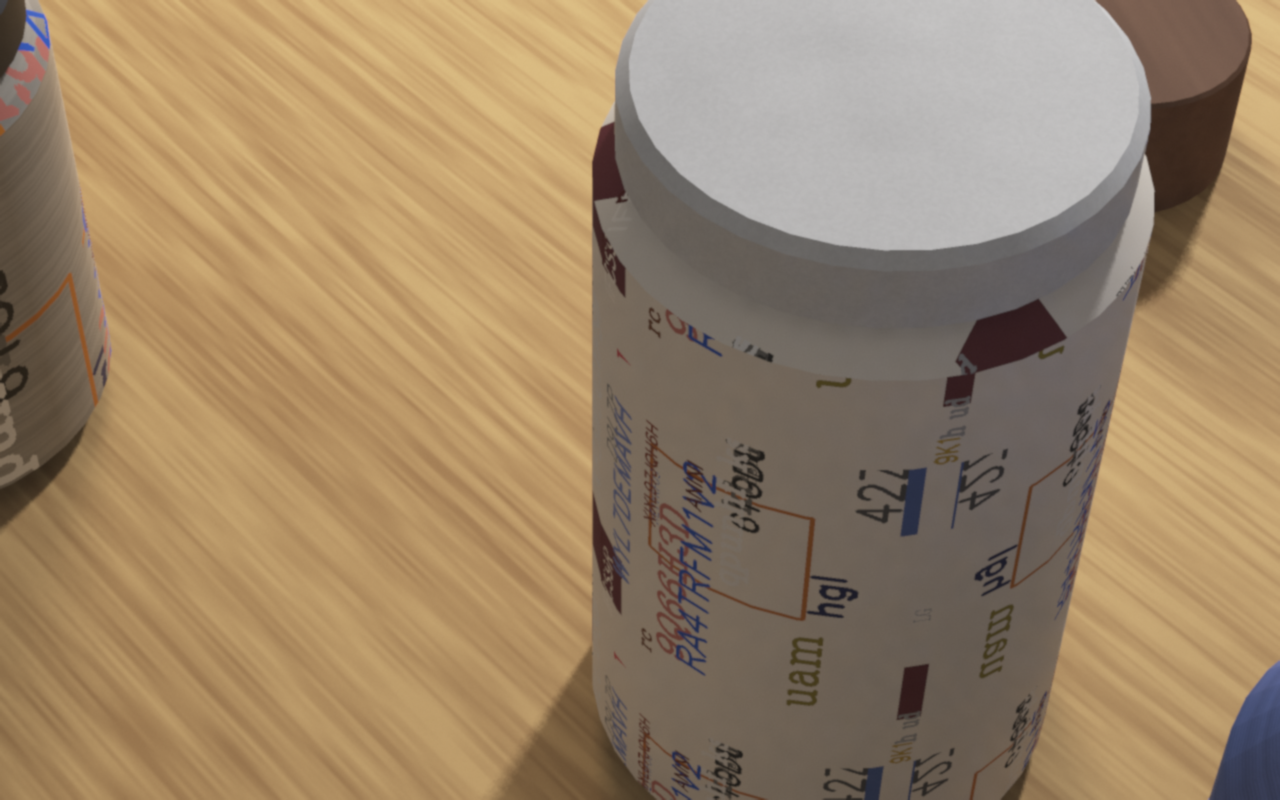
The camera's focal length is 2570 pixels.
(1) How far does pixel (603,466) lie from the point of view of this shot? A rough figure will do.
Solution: Close to 42 cm.
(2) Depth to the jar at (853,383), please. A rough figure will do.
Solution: It's about 36 cm away.
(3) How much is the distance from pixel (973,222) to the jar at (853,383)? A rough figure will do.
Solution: 3 cm or so.
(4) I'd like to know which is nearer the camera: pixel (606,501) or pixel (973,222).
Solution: Pixel (973,222) is nearer.
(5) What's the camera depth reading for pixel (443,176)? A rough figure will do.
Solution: About 58 cm from the camera.
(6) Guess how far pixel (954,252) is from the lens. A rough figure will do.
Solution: The camera is 35 cm from pixel (954,252).
